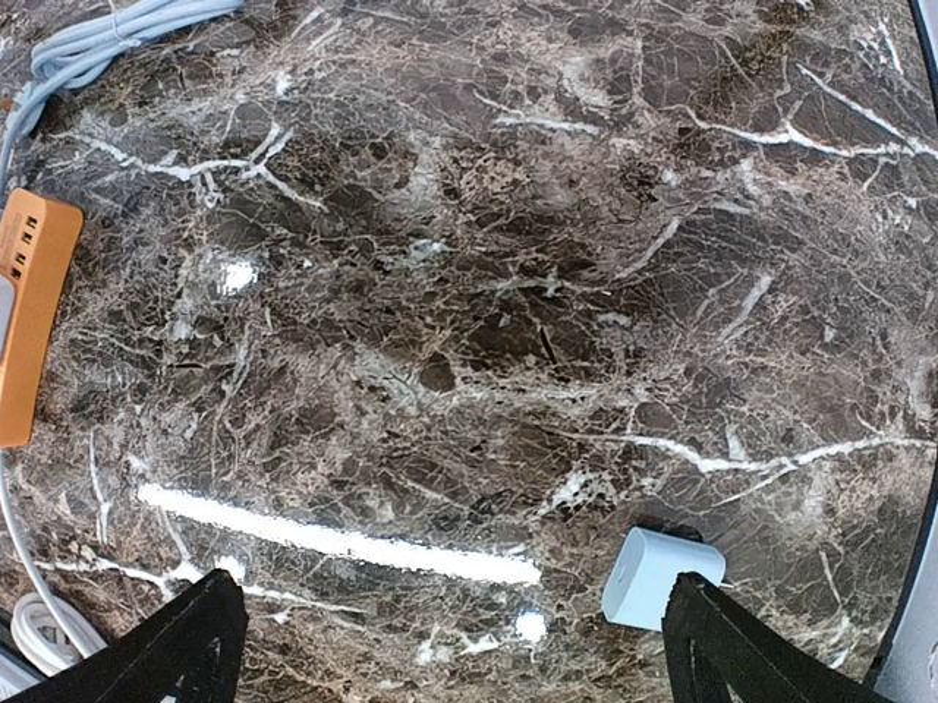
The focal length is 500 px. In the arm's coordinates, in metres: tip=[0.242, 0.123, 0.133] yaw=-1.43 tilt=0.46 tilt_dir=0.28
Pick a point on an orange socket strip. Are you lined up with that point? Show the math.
Orange socket strip: at (40, 227)
Where the gripper would land: (477, 471)
Offset right in the image ≈ -0.239 m
Offset up in the image ≈ 0.125 m
Image right, in the arm's axes = (cos(yaw), sin(yaw)) = (cos(-1.43), sin(-1.43)) = (0.140, -0.990)
Image up, in the arm's axes = (-sin(yaw), cos(yaw)) = (0.990, 0.140)
Move = offset right × image right + offset up × image up = -0.239 × (0.140, -0.990) + 0.125 × (0.990, 0.140) = (0.090, 0.254) m
Target = tip + move = (0.242, 0.123) + (0.090, 0.254) = (0.332, 0.377) m
Distance to move = √(0.090² + 0.254²) = 0.269 m
Lined up (within 0.02 m)? 0.269 ≥ 0.02, so no
